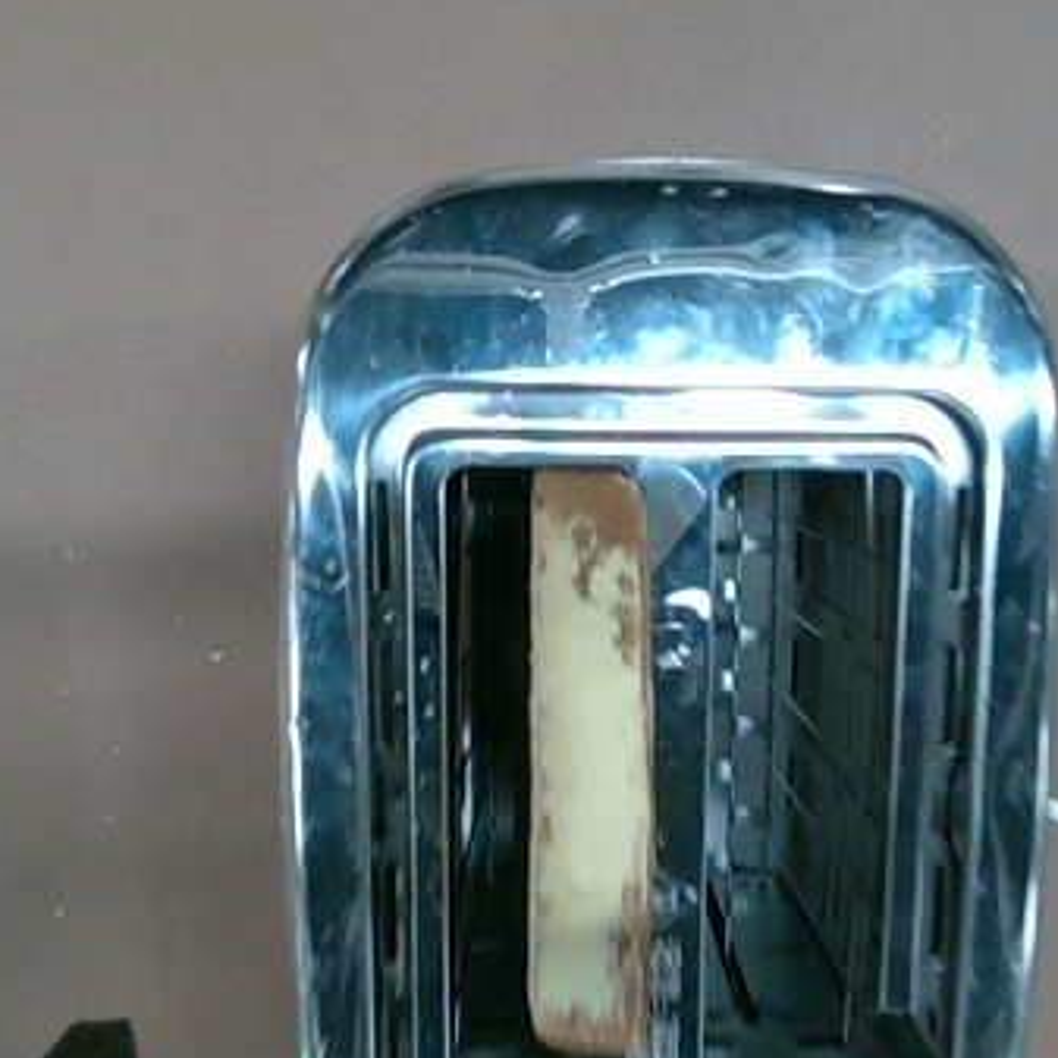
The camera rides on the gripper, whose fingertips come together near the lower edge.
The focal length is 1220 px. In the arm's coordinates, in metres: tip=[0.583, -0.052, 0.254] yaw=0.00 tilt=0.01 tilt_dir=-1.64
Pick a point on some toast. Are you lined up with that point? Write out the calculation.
Toast: at (591, 767)
Spot straight below the gripper: (518, 863)
Gap right in the picture ≈ 0.013 m
Gap up in the picture ≈ 0.025 m
Picture right, in the arm's axes = (cos(yaw), sin(yaw)) = (cos(0.00), sin(0.00)) = (1.000, 0.000)
Picture up, in the arm's axes = (-sin(yaw), cos(yaw)) = (0.000, 1.000)
Move = gap right · picture right + gap up · picture up = 0.013 · (1.000, 0.000) + 0.025 · (0.000, 1.000) = (0.013, 0.025) m
Target = tip + move = (0.583, -0.052) + (0.013, 0.025) = (0.596, -0.027) m
Length of the move = √(0.013² + 0.025²) = 0.028 m
Lined up (within 0.02 m)? 0.028 ≥ 0.02, so no
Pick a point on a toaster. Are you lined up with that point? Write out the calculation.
Toaster: at (378, 466)
Spot straight below the gripper: (518, 863)
Gap right in the picture ≈ -0.026 m
Gap up in the picture ≈ 0.075 m
Picture right, in the arm's axes = (cos(yaw), sin(yaw)) = (cos(0.00), sin(0.00)) = (1.000, 0.000)
Picture up, in the arm's axes = (-sin(yaw), cos(yaw)) = (0.000, 1.000)
Move = gap right · picture right + gap up · picture up = -0.026 · (1.000, 0.000) + 0.075 · (0.000, 1.000) = (-0.026, 0.075) m
Target = tip + move = (0.583, -0.052) + (-0.026, 0.075) = (0.557, 0.023) m
Length of the move = √((-0.026)² + 0.075²) = 0.079 m
Lined up (within 0.02 m)? 0.079 ≥ 0.02, so no
